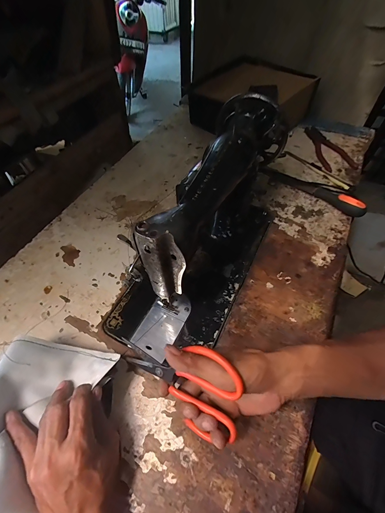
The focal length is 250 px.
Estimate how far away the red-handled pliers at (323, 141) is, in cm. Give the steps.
Edges: (312, 126), (355, 170)
Actual size across the line of sight ≈ 17.0 cm
Apparent size = sqrt((355 - 312)^2 + (170 - 126)^2) = 62 px
Distance = focal length * actual size / apparent size = 250 * 17.0 / 62 = 68.5 cm
